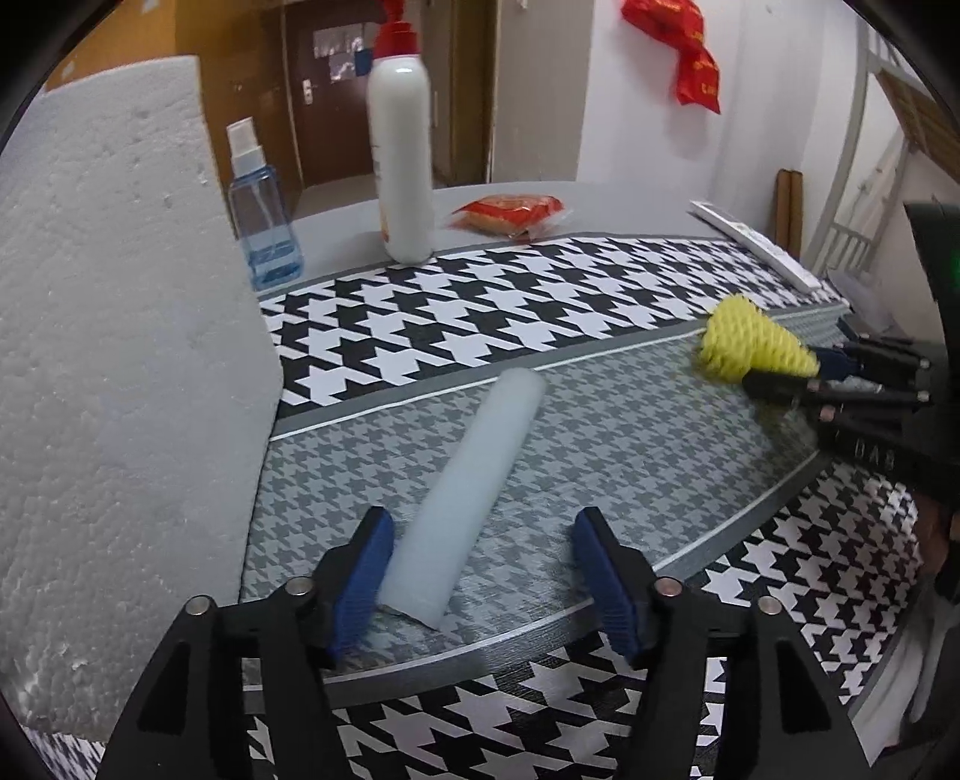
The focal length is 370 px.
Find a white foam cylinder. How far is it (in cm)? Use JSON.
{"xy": [431, 554], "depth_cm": 11.1}
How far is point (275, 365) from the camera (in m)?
0.153
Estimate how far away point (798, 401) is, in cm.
13.5
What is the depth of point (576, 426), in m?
0.154
